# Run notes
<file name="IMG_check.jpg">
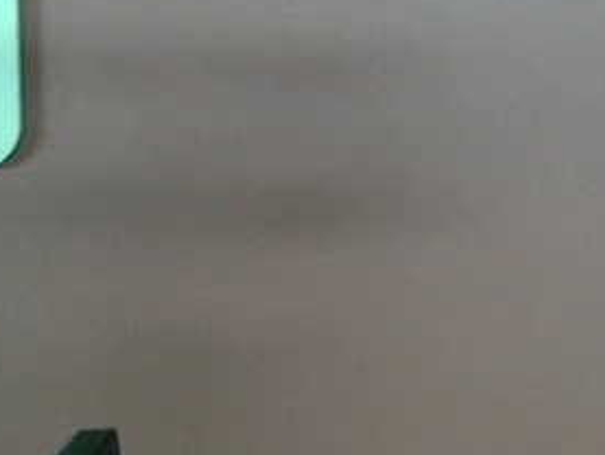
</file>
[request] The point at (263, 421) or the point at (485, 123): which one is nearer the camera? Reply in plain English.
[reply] The nearer one is the point at (485, 123).
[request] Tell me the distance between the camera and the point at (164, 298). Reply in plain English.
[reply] Approximately 25 in.
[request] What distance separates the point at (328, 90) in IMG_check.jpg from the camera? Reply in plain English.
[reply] Around 22 in.
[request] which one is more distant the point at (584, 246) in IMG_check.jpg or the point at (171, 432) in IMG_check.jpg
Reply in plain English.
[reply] I'd go with the point at (171, 432) in IMG_check.jpg.
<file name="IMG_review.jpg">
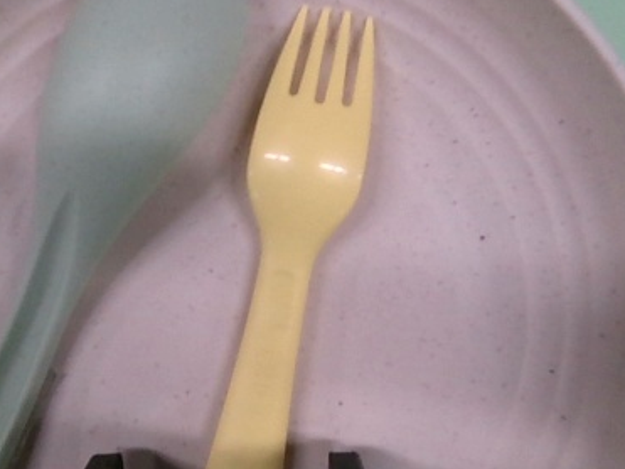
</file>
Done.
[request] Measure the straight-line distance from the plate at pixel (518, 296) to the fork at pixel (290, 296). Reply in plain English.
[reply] About 2 in.
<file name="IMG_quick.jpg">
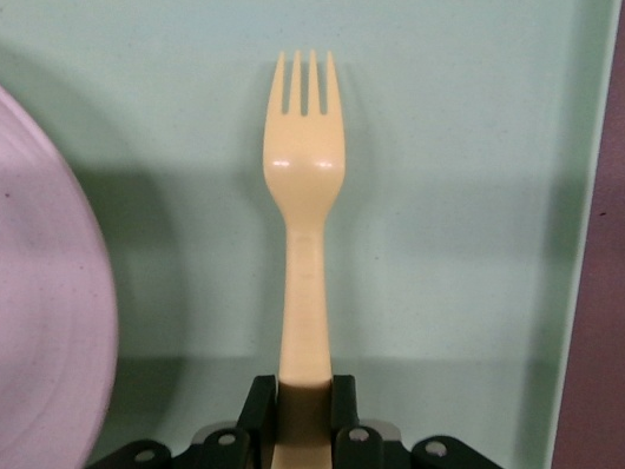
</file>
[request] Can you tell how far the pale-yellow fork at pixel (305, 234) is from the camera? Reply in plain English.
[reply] Its depth is about 6 in.
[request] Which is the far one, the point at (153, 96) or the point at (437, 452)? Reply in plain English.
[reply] The point at (153, 96) is the more distant one.
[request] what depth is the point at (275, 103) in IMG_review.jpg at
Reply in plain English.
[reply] I'd estimate 6 in.
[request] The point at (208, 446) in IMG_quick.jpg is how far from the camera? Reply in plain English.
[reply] Somewhere near 5 in.
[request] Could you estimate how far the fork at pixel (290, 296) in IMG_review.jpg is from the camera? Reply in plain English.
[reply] Looks like 6 in.
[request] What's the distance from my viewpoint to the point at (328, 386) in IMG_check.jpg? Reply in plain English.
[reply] 25 in or so.
